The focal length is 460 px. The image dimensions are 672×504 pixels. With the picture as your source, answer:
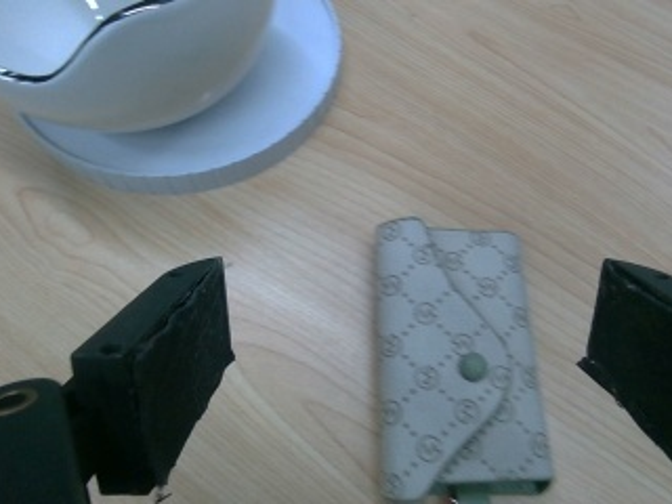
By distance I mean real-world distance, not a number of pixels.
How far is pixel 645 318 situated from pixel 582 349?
5.27 inches

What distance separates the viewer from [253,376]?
0.19 m

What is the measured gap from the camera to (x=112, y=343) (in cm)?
6.7

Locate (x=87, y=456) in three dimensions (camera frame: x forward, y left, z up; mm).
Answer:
(67, 35, -29)

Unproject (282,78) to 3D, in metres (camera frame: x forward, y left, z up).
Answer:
(0.234, 0.027, 0.088)

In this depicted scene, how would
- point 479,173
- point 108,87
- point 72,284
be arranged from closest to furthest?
1. point 108,87
2. point 72,284
3. point 479,173

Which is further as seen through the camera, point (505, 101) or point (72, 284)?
point (505, 101)

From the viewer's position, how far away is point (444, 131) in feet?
0.79

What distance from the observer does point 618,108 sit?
9.77 inches

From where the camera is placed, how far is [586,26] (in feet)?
0.90

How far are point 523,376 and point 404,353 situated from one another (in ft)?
0.15

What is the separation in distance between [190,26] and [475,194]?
0.14m

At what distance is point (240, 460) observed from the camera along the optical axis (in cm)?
17.7

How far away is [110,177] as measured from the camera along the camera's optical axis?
8.49 inches

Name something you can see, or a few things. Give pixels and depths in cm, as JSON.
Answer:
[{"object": "white bowl", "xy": [103, 51], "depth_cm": 14.8}, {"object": "grey patterned key pouch", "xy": [460, 358], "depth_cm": 16.7}]

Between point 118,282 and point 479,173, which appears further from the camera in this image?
point 479,173

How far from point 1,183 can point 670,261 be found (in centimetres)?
32.3

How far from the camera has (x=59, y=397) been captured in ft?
0.21
